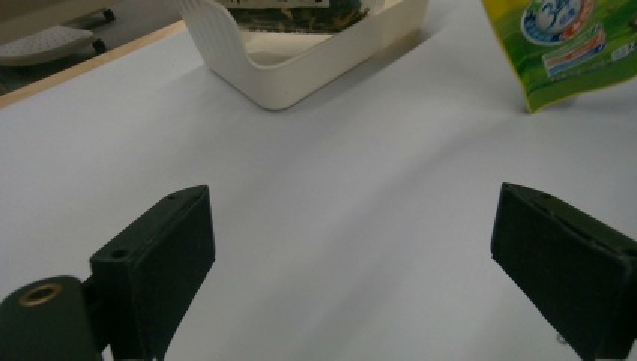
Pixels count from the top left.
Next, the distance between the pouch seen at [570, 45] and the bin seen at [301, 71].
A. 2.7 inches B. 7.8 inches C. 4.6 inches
B
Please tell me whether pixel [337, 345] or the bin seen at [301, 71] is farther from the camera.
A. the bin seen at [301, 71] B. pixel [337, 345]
A
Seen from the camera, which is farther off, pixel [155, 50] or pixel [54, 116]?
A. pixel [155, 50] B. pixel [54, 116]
A
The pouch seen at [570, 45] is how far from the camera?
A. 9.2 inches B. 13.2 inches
A
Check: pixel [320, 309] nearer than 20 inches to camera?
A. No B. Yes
B
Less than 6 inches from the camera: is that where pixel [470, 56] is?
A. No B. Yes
A
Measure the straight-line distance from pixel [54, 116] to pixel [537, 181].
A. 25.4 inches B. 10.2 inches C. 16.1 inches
C
